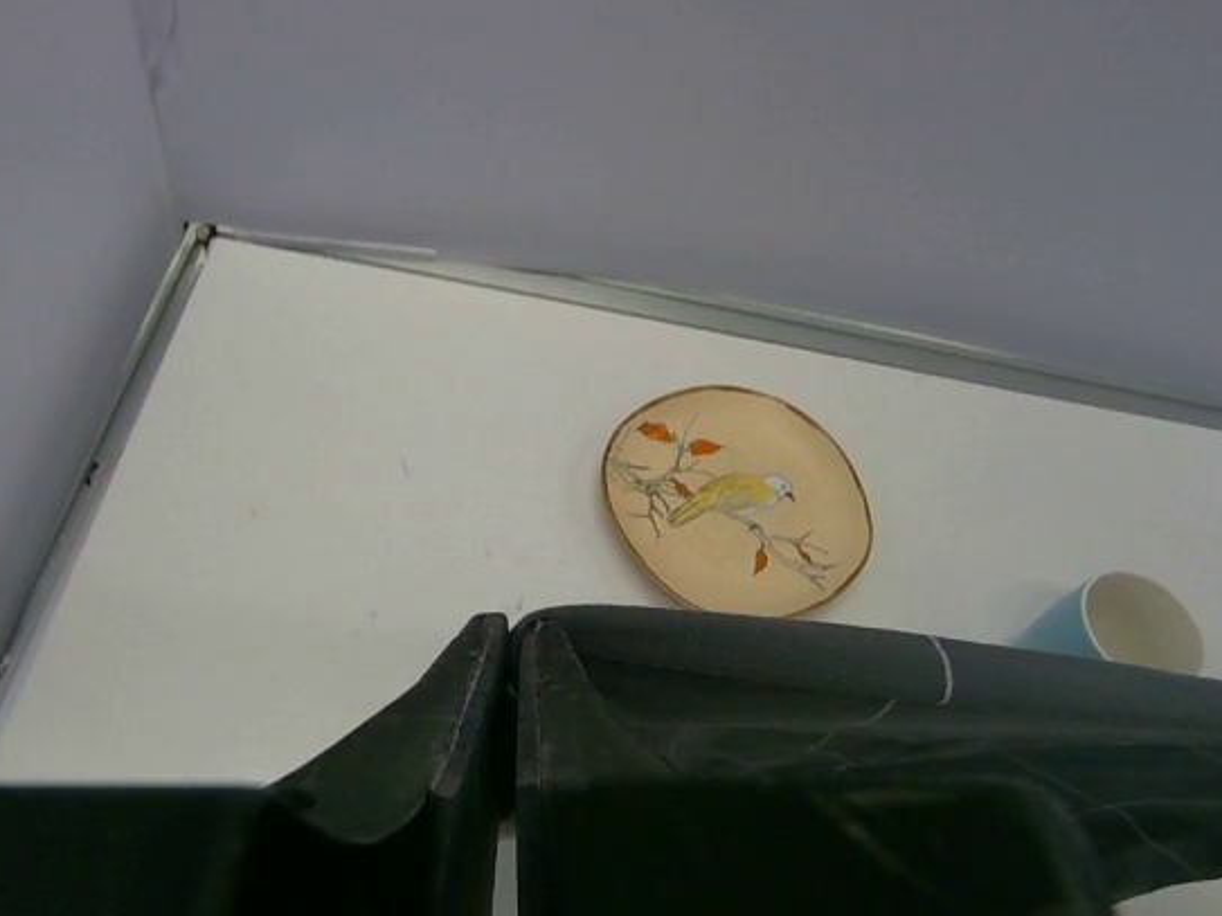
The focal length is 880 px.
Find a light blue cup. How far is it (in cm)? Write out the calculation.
Position in the image: (1121, 620)
Opposite edges: (1053, 606), (1198, 630)
Size in pixels = √((1198 − 1053)² + (630 − 606)²) = 147 px
Actual size ≈ 8.7 cm
Distance from the camera = focal length × actual size ÷ size in pixels = 880 × 8.7 ÷ 147 = 52.1 cm
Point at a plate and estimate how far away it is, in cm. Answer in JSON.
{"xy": [734, 498], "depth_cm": 65.0}
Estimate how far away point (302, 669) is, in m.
0.545
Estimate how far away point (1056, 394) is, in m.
0.775
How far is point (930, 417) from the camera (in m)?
0.732
